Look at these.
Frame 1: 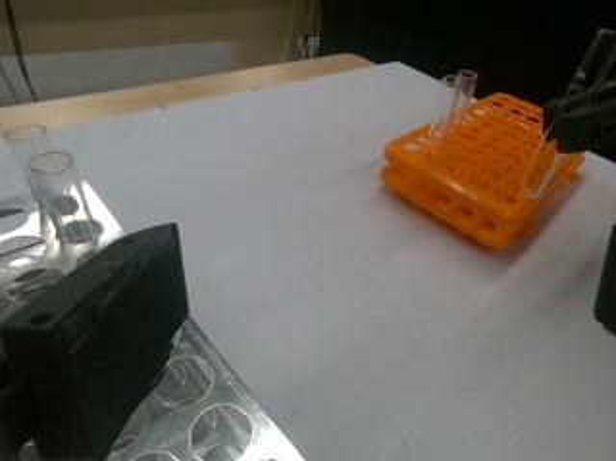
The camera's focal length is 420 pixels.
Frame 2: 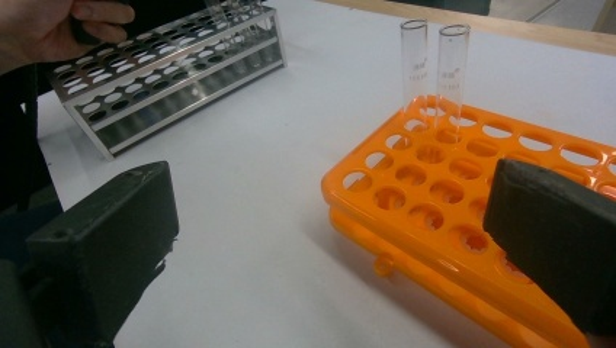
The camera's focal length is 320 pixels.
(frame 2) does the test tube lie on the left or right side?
right
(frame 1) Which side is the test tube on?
left
